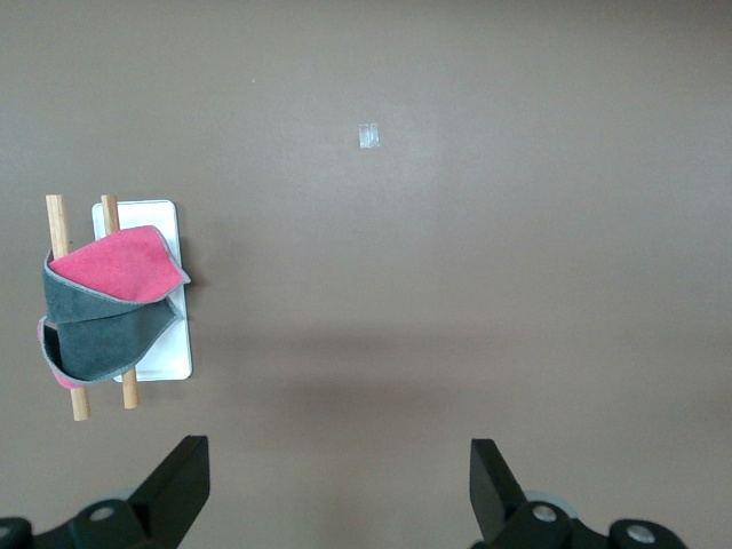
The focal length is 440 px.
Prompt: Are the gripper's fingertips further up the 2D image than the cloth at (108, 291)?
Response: no

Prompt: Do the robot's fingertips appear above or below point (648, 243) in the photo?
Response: below

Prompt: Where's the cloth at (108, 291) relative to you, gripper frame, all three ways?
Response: left: 0.268 metres, up: 0.023 metres and forward: 0.307 metres

